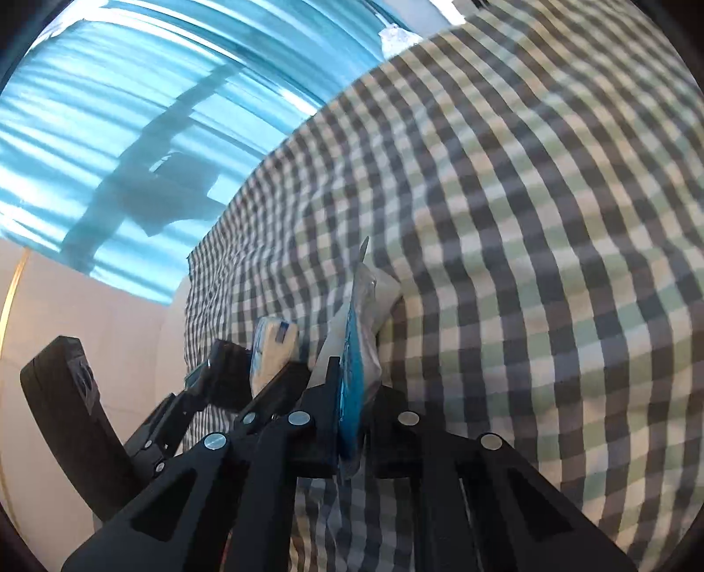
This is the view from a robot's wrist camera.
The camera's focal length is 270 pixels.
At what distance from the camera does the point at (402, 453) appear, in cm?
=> About 7 centimetres.
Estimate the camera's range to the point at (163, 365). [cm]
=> About 52 centimetres.
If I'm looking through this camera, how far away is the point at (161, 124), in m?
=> About 0.75 metres.
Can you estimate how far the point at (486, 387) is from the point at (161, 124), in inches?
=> About 51 inches.
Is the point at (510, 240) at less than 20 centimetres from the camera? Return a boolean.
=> True
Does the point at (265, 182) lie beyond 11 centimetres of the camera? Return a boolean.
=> True
